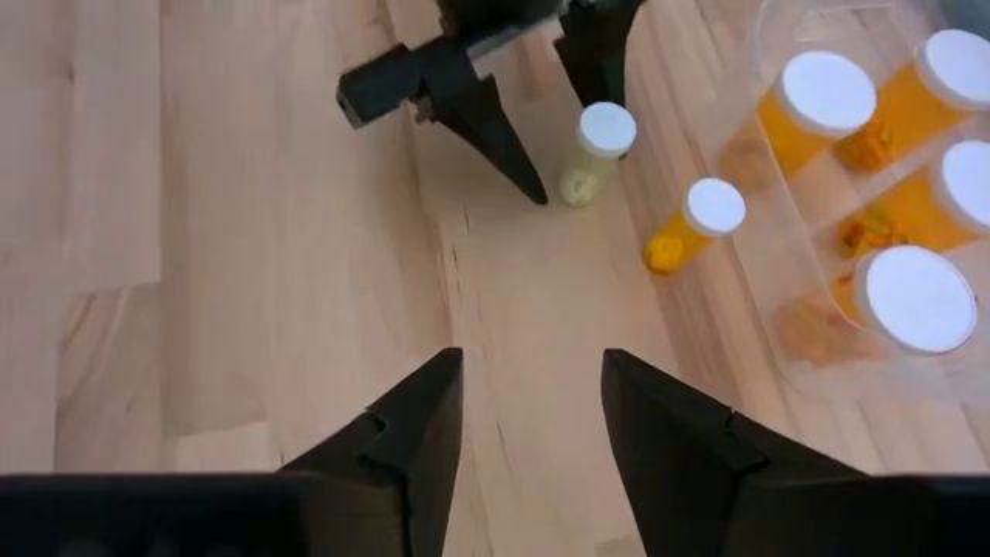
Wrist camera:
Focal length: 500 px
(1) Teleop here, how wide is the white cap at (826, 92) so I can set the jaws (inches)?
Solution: 1.8 inches
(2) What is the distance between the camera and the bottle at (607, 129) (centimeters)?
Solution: 22.9 centimeters
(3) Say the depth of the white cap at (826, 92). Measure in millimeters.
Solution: 235 millimeters
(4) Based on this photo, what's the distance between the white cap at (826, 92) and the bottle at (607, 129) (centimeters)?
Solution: 10.9 centimeters
